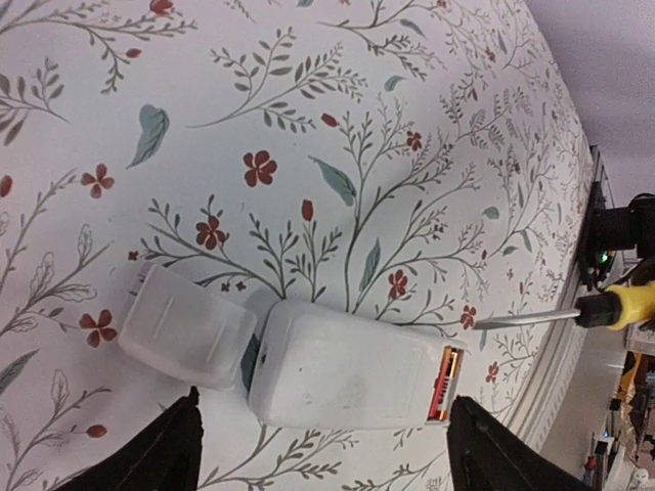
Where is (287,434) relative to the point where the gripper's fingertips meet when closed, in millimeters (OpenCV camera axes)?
(-18, 38, 51)

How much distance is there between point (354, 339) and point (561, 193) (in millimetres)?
348

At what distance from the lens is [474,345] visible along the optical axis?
0.224 meters

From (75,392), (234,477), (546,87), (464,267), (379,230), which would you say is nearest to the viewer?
(75,392)

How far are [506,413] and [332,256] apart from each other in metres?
0.228

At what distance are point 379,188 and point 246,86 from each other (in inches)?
3.41

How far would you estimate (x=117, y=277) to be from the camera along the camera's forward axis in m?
0.113

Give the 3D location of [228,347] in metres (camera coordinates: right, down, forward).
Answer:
(-0.039, 0.043, 0.134)

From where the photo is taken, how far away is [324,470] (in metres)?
0.153

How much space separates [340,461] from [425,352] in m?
0.074

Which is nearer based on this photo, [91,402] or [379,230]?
[91,402]

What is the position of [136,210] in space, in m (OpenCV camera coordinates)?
(-0.071, -0.011, 0.119)

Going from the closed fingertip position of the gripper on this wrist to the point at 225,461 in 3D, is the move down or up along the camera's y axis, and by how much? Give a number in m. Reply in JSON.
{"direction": "down", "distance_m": 0.045}

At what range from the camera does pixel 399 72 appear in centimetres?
20.3

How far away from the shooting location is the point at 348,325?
5.73 inches

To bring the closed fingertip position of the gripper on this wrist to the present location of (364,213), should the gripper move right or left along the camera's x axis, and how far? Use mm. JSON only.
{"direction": "right", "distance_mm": 20}

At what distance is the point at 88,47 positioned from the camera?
10.7 centimetres

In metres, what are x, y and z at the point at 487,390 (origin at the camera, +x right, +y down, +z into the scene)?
(0.126, 0.116, 0.234)

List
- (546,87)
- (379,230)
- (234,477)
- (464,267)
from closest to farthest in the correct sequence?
(234,477), (379,230), (464,267), (546,87)

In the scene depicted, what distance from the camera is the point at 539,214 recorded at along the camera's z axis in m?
0.302

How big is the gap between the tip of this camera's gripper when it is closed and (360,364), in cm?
5.6

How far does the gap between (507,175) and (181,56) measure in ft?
0.850

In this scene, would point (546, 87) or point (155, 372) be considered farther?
point (546, 87)

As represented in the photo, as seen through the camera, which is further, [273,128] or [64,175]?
[273,128]

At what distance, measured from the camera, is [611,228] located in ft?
1.224

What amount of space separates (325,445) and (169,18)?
218mm

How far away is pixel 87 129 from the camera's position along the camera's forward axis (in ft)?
0.357
